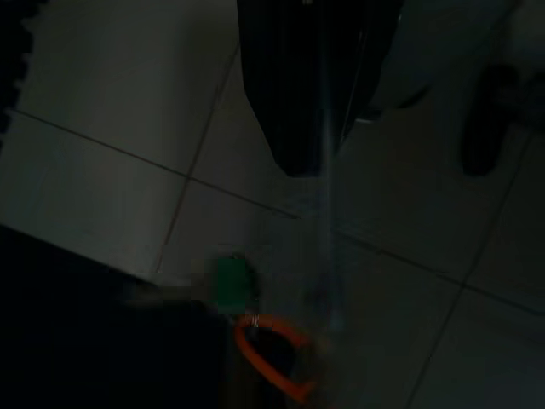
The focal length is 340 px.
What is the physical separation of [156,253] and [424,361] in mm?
620

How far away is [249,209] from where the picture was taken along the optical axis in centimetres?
69.4

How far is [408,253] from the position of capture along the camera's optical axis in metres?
0.683

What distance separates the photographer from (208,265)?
710 millimetres

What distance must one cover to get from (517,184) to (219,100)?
60.3 centimetres

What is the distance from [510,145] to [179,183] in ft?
2.141

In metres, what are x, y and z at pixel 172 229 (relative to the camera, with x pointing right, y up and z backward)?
(-0.215, -0.040, -0.709)

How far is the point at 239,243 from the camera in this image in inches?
27.87

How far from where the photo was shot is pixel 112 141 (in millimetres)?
688

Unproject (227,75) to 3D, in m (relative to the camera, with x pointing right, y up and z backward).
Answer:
(-0.091, 0.265, -0.658)

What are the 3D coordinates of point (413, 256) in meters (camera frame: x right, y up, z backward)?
(0.283, -0.093, -0.684)

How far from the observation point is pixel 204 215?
70.0 cm

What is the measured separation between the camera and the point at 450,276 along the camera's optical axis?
2.247ft

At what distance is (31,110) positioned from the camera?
0.694m

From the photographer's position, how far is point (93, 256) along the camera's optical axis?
72.9 centimetres

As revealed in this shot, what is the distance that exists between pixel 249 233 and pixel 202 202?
0.382 ft

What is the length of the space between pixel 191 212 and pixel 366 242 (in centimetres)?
36.5

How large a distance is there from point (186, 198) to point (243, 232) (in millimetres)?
138
